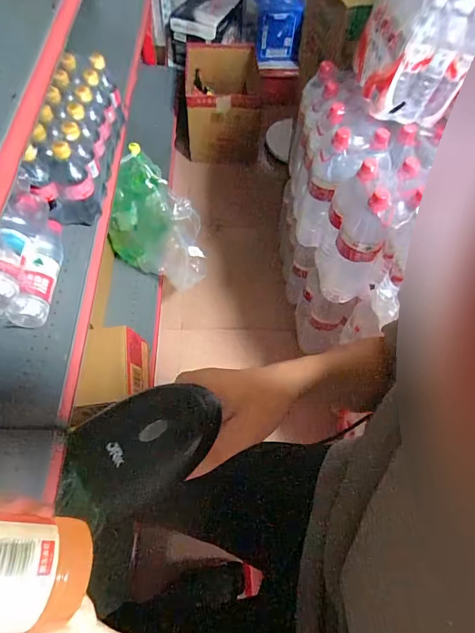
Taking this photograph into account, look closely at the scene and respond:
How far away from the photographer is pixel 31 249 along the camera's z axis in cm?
68.2

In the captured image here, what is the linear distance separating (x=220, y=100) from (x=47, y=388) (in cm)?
140.1

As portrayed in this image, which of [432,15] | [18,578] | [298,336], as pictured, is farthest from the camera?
[298,336]

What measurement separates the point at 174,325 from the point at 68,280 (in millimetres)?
604

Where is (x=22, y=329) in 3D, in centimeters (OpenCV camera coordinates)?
(-38.8, 2.7, 67.4)

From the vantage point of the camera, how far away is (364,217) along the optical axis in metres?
0.801

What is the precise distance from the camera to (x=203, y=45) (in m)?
1.897

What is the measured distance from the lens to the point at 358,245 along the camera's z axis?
86.3 centimetres

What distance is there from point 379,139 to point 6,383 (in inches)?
37.19

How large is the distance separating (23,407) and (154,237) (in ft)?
2.376

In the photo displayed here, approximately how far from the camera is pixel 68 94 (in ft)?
2.740

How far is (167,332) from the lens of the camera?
1.330 meters

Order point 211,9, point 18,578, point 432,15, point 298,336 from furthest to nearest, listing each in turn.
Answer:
point 211,9, point 298,336, point 432,15, point 18,578

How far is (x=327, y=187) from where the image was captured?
99.2 cm

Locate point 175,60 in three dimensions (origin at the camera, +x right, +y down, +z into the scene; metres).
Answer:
(-0.315, -1.284, 2.015)

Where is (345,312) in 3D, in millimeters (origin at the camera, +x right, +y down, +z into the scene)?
(335, -9, 1165)

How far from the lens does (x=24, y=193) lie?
0.694 meters

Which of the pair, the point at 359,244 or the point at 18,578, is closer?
the point at 18,578

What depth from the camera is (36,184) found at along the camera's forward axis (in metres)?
0.729

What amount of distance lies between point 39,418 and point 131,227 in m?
0.698

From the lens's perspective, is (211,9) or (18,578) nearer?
(18,578)

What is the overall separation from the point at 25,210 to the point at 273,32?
74.18 inches

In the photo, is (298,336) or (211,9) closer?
(298,336)
